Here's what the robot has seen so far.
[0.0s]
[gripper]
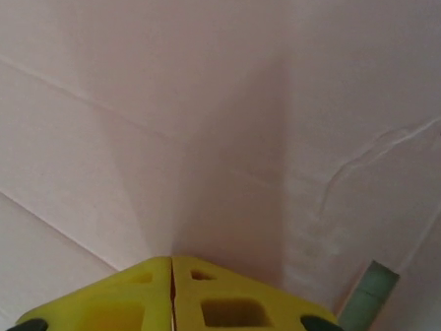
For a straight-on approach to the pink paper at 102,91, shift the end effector 17 mm left and 40 mm up.
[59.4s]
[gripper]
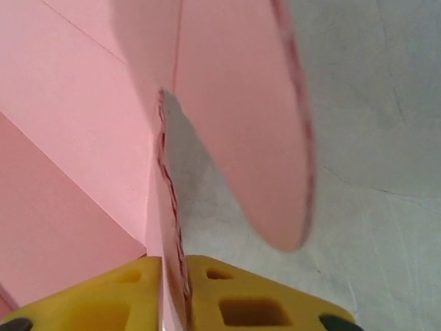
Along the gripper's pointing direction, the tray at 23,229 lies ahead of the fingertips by 110 mm.
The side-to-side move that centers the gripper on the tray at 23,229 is 86 mm left.
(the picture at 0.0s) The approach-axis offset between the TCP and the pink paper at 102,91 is 22 mm.
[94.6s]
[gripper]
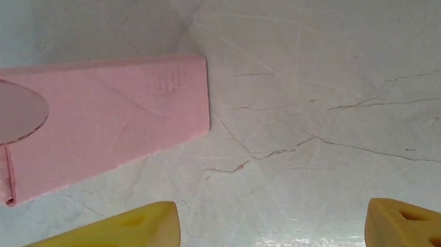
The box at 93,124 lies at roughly 134 mm from the camera.
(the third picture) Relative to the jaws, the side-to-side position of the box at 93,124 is 65 mm left.
